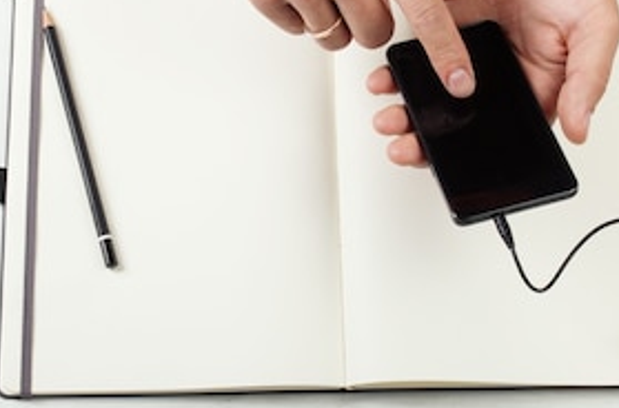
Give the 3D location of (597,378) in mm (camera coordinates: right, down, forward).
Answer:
(230, 139, 834)

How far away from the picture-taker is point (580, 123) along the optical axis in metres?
0.78

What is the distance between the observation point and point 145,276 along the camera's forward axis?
0.85 meters

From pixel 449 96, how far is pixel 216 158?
0.21 metres

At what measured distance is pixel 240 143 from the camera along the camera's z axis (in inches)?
34.8

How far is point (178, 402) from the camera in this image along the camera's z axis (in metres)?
0.84

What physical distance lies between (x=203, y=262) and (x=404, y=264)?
0.17 m

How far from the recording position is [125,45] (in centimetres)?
91

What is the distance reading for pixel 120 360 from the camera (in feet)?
2.72

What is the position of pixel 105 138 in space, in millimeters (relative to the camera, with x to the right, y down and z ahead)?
(-179, -57, 884)

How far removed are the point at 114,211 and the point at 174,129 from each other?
9cm

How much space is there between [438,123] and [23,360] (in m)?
0.39

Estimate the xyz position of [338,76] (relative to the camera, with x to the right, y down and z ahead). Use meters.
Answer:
(0.02, -0.11, 0.90)

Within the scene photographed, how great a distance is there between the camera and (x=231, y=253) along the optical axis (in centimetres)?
85

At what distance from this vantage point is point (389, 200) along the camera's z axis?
0.87 m

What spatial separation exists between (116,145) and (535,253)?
37 centimetres

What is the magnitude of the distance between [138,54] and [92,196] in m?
0.14

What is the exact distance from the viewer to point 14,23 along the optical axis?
0.93 meters
